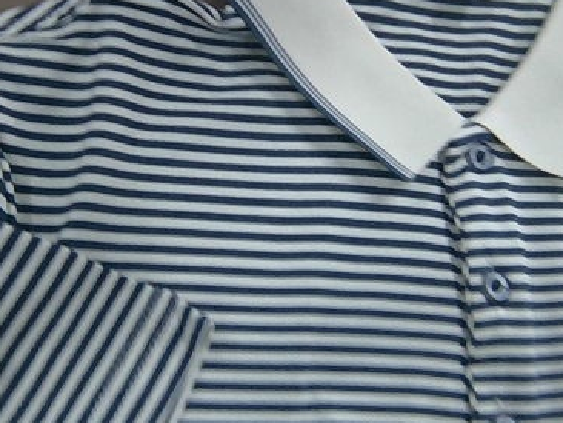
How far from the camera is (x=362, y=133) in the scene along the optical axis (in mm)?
263

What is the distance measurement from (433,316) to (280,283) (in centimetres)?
5.7

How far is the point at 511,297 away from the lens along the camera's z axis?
271 mm

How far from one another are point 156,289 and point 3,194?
2.26 inches

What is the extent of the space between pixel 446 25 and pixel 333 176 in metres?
0.086

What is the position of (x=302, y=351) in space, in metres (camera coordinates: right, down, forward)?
(0.007, 0.046, 0.244)

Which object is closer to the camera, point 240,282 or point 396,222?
point 240,282

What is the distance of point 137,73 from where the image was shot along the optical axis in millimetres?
246

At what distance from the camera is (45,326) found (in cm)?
21.7

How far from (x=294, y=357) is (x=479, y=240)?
0.082 meters

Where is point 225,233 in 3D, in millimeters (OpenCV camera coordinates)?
(-19, 7, 243)

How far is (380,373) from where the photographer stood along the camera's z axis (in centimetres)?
25.2

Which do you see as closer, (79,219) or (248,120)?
(79,219)

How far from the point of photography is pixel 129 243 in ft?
0.763

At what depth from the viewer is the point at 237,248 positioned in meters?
0.244

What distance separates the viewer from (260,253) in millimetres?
247

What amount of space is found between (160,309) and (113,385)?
2.7cm

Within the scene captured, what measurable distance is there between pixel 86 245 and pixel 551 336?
0.560 ft

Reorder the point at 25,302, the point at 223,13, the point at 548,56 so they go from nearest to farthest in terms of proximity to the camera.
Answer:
1. the point at 25,302
2. the point at 223,13
3. the point at 548,56

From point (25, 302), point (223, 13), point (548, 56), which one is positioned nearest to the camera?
point (25, 302)

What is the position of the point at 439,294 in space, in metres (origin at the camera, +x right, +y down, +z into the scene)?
(0.056, 0.029, 0.264)

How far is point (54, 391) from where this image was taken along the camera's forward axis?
21.5 centimetres
